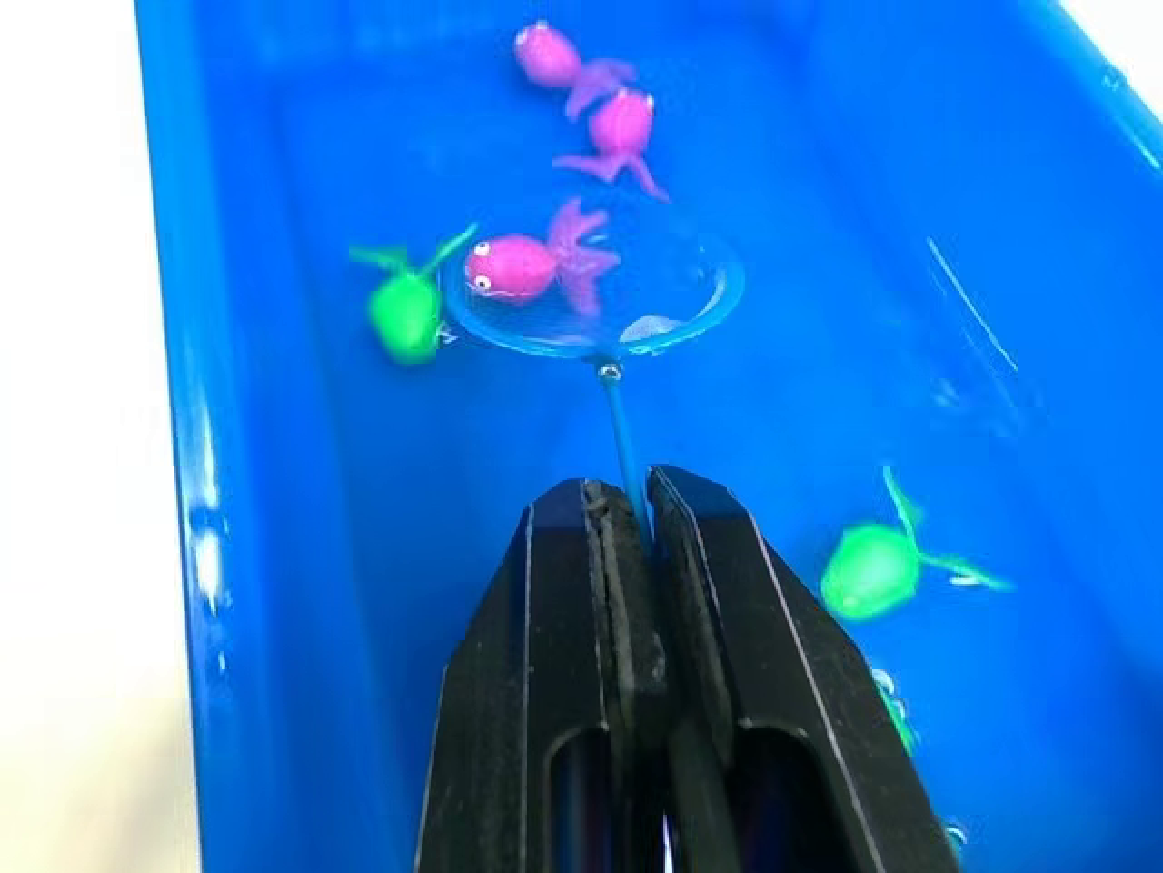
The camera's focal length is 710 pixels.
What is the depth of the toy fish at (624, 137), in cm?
20.6
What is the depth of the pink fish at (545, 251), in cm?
19.3
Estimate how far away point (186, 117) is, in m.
0.13
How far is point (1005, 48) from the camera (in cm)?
16.9
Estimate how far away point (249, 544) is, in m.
0.11
